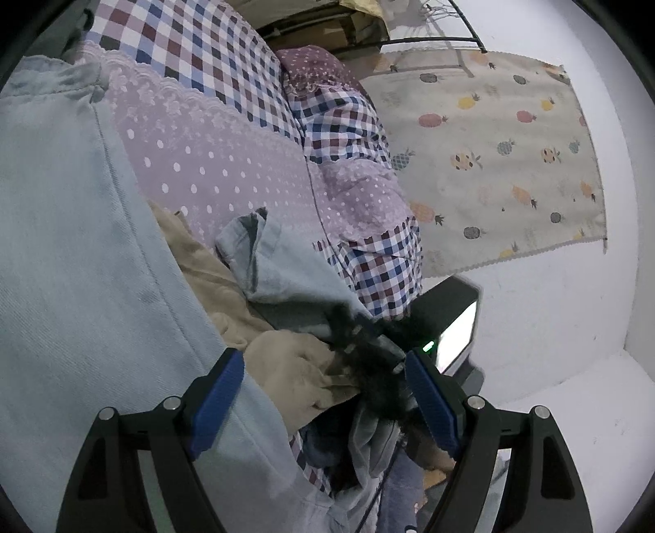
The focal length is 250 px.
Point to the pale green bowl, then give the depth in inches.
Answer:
I can't answer that: there isn't a pale green bowl in the photo.
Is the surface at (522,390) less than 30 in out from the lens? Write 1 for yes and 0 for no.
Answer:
0
